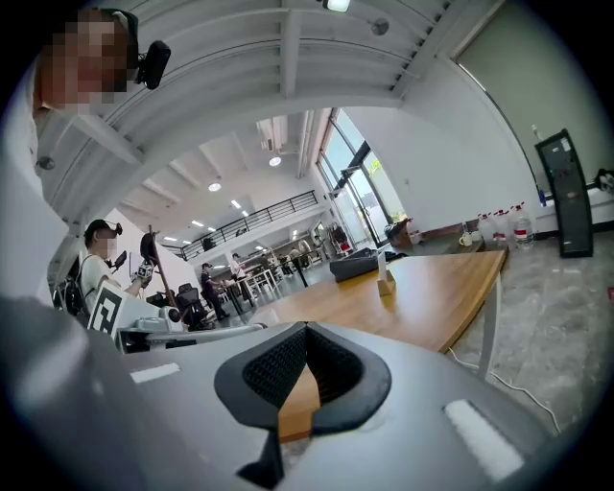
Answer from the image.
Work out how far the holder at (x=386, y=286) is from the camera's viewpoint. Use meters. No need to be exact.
Approx. 0.46 m
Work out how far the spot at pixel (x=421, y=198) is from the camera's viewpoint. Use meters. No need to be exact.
Approx. 2.21 m
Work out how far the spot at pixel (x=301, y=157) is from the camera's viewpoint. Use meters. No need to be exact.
Approx. 5.29 m
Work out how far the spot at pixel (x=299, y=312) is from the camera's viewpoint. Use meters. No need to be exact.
Approx. 0.67 m
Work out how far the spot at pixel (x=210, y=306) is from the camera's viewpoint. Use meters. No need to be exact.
Approx. 3.53 m
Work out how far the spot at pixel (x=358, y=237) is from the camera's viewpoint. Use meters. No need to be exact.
Approx. 5.06 m
